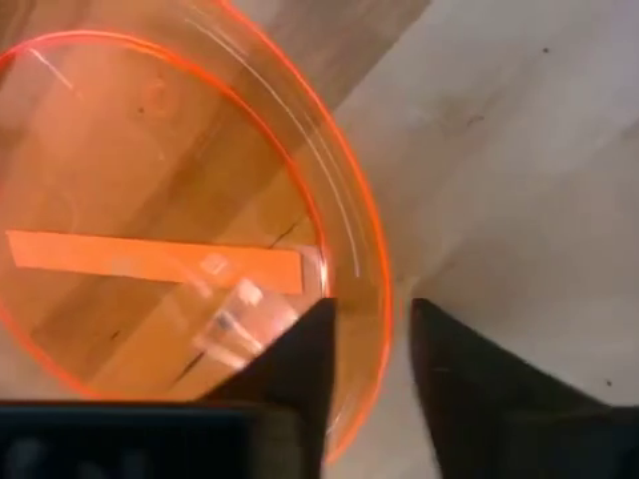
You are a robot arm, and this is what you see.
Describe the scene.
A see-through orange round object with bright glowing rims lies on a pale, wood-like surface with brownish streaks. A flat orange strip and a shiny clear patch show within it. Blurry dark gripper parts reach in from the bottom of the view.
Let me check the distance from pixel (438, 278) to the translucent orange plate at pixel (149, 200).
About 2.8 inches apart.
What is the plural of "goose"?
Geese
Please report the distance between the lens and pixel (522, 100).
2.9 inches, roughly.
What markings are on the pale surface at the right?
Small dark specks and faint brownish streaks
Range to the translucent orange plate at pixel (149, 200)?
The depth is 4.1 inches.
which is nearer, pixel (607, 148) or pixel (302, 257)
Pixel (607, 148) sits closer.
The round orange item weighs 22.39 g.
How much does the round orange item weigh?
22.39 g
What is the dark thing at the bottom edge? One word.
Gripper
